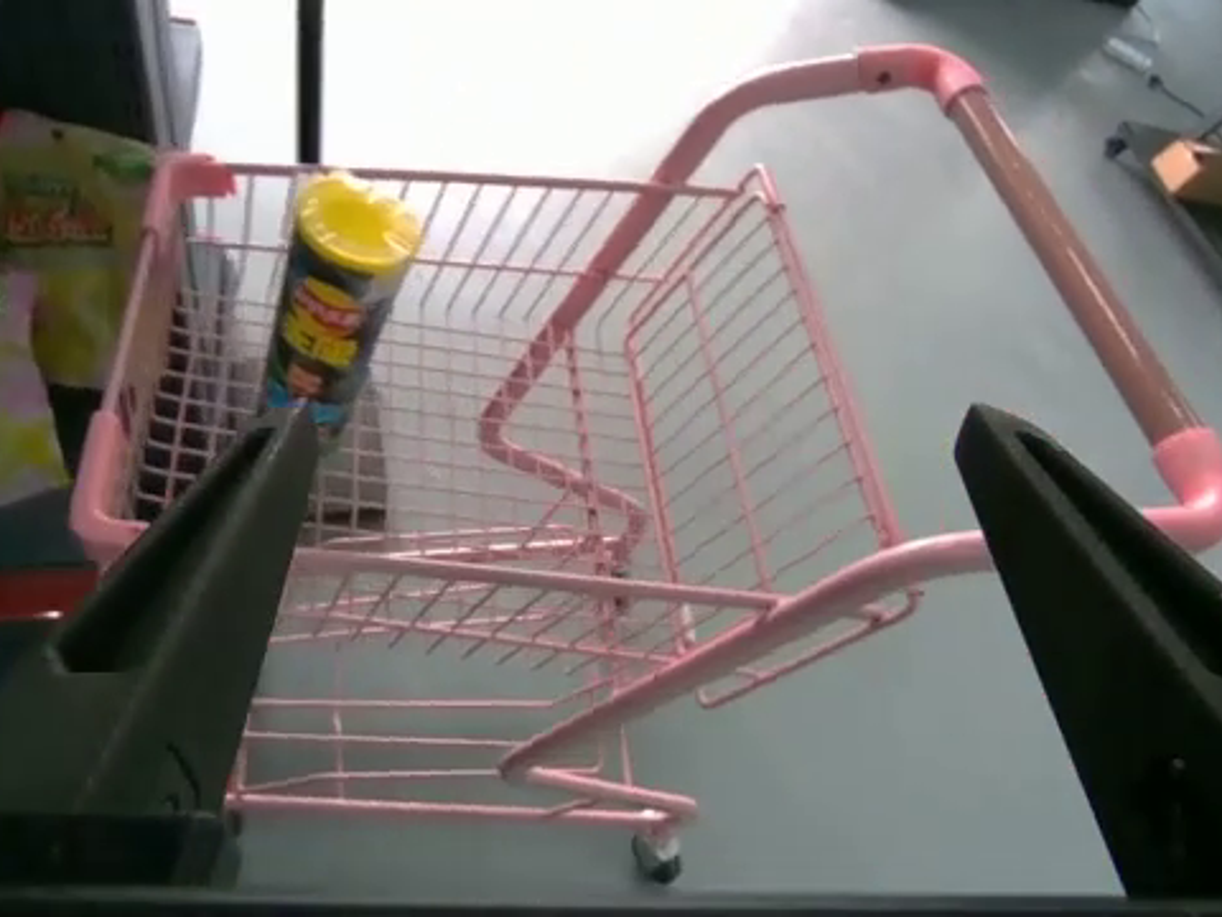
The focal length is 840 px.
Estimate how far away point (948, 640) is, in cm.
144.3
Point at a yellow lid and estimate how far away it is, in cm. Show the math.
Pixel: (355, 220)
Opposite edges: (299, 194), (410, 255)
Span in the image = √((410 − 299)² + (255 − 194)²) = 127 px
Real span ≈ 6.7 cm
Distance = focal length × real span / span in the image = 840 × 6.7 / 127 = 44.3 cm
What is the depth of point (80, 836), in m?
0.062
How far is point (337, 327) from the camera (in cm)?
49.3
